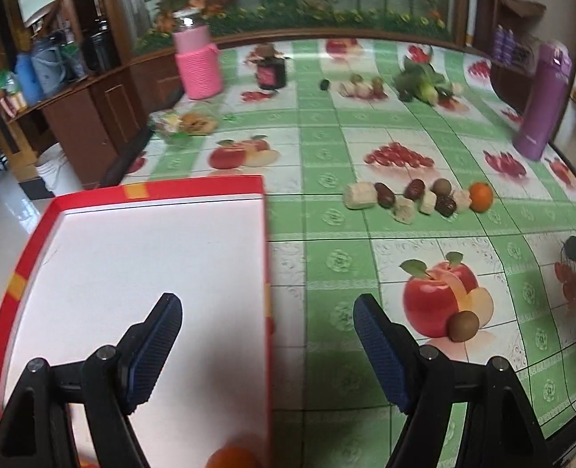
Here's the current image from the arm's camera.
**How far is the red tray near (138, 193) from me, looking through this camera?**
About 0.251 m from the camera.

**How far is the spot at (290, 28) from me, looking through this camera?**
About 1.038 m from the camera.

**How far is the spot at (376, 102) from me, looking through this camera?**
About 0.418 m from the camera.

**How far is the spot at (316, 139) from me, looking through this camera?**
About 0.341 m from the camera.

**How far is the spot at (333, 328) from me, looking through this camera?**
About 0.187 m from the camera.

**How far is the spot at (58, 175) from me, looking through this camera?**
About 1.297 m from the camera.

